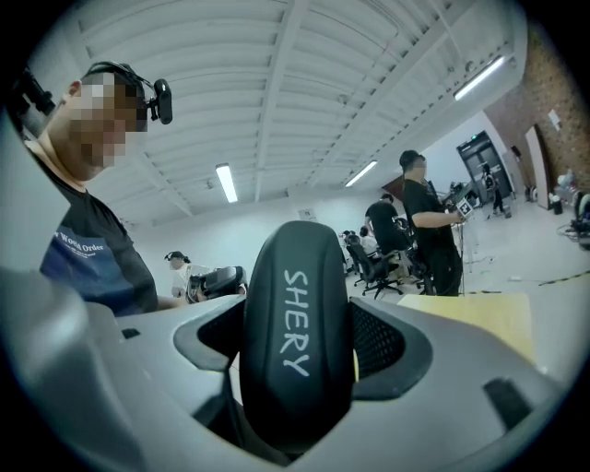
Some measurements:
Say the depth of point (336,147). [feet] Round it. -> about 8 feet
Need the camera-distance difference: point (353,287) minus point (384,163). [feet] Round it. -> about -2 feet
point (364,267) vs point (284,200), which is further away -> point (284,200)
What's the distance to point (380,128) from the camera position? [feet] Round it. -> about 7 feet
